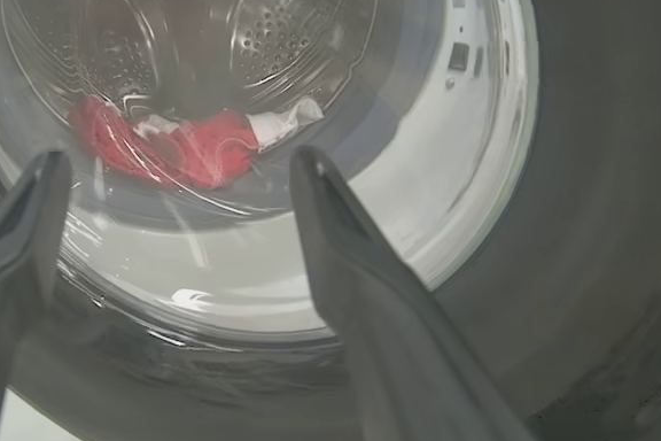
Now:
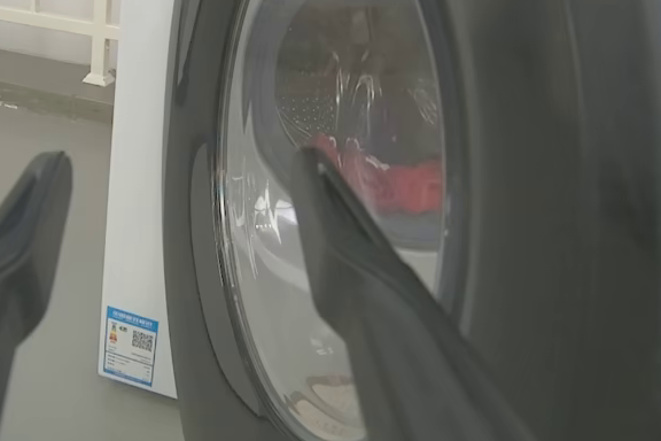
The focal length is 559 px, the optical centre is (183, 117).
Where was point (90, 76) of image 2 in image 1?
out of view
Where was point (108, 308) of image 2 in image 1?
out of view
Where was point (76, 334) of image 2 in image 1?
out of view
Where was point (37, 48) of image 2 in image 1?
out of view
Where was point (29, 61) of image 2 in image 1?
out of view
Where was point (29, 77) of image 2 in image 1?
out of view
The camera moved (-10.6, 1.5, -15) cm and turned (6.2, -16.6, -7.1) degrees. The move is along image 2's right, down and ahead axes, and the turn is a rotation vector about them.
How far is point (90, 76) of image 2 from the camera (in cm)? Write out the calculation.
Same point in image 1: out of view, so can't triangulate
Depth ≈ 164.6 cm
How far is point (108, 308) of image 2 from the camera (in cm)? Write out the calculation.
Same point in image 1: out of view, so can't triangulate
Depth ≈ 68.6 cm
